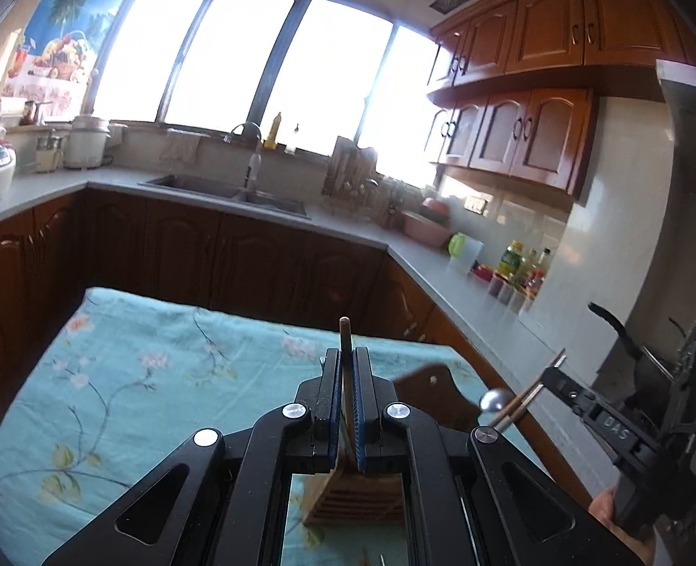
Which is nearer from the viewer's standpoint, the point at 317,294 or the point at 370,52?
the point at 317,294

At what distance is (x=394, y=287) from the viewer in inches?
43.78

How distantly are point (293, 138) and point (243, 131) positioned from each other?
30.0cm

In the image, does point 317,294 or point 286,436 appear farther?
point 317,294

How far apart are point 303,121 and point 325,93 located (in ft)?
0.783

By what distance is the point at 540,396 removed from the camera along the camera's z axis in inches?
17.68

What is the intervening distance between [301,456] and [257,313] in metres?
1.272

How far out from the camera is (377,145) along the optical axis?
68.90 inches

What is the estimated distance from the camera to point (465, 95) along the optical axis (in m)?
1.193

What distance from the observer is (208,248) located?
108.9 centimetres

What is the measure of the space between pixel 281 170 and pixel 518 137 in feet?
4.064

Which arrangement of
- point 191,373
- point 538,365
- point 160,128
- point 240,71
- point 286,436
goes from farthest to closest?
1. point 240,71
2. point 160,128
3. point 538,365
4. point 191,373
5. point 286,436

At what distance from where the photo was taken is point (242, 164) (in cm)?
144.0

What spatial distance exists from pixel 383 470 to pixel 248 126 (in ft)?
5.618

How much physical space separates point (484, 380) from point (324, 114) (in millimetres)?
1705

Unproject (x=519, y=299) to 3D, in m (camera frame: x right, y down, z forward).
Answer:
(0.628, 0.059, 0.915)

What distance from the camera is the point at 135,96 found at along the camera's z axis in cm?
120.5

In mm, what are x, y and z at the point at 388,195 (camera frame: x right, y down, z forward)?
(230, -495, 1560)

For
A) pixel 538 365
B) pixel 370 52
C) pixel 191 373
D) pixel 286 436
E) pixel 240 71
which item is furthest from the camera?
pixel 370 52

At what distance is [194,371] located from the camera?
1.127 ft

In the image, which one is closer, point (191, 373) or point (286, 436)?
point (286, 436)

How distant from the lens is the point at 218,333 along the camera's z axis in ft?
1.417

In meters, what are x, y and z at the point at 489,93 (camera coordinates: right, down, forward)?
(0.691, -0.914, 1.041)
